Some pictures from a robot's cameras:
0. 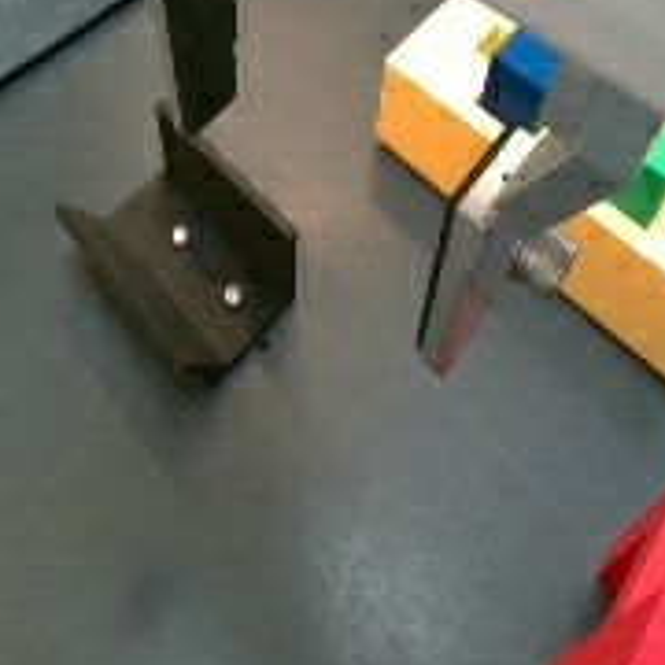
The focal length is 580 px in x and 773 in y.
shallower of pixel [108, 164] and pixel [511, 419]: Pixel [511, 419]
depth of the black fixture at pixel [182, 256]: 36.0 centimetres
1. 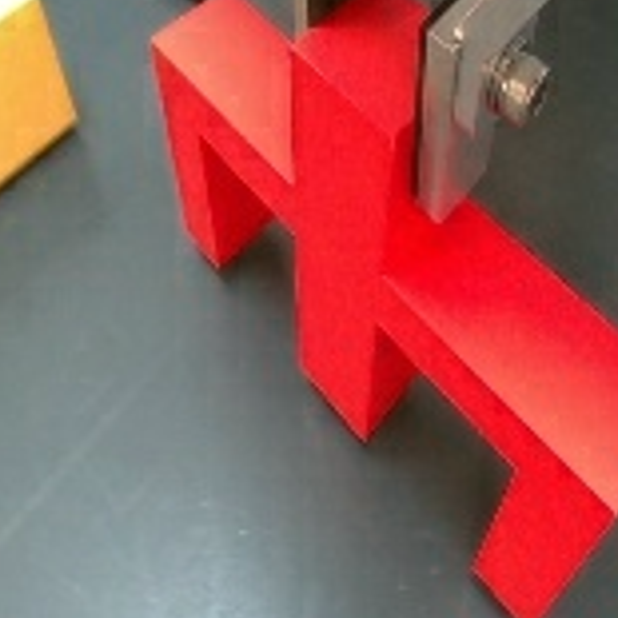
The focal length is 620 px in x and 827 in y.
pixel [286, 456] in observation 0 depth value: 31.6 centimetres
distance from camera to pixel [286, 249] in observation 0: 32.6 centimetres
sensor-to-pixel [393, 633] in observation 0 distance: 28.3 centimetres
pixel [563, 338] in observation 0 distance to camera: 36.2 centimetres
